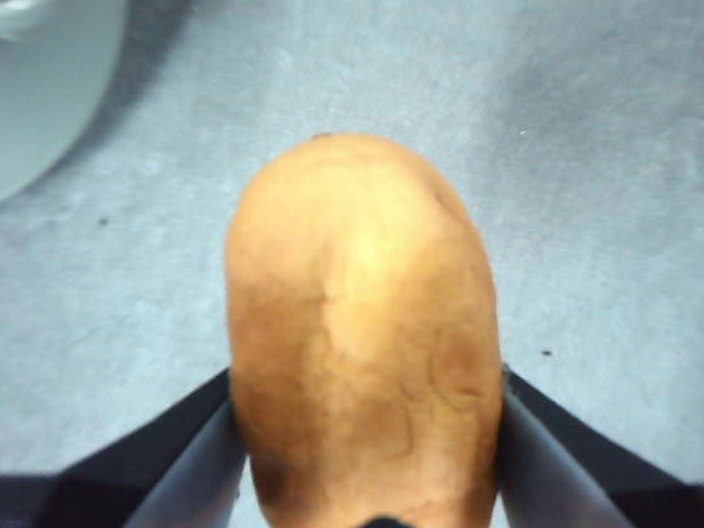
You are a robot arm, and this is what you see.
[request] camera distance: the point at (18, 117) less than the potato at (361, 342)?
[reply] no
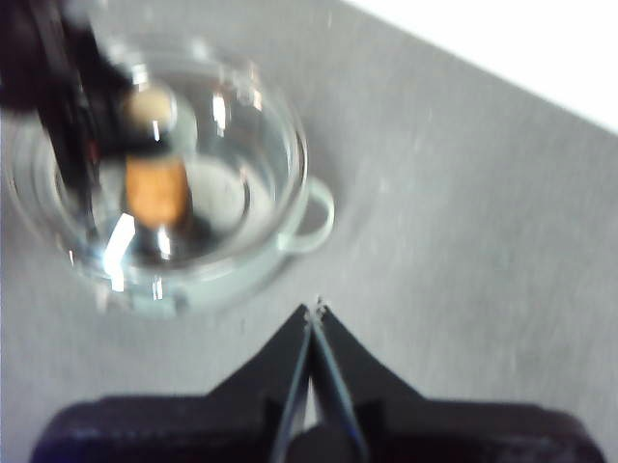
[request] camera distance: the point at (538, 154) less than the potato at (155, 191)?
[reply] no
